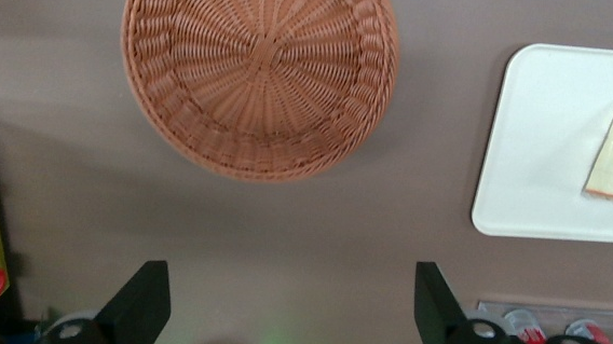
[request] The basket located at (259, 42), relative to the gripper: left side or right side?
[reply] Left!
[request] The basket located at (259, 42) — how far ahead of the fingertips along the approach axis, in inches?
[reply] That'd be 13.3 inches.
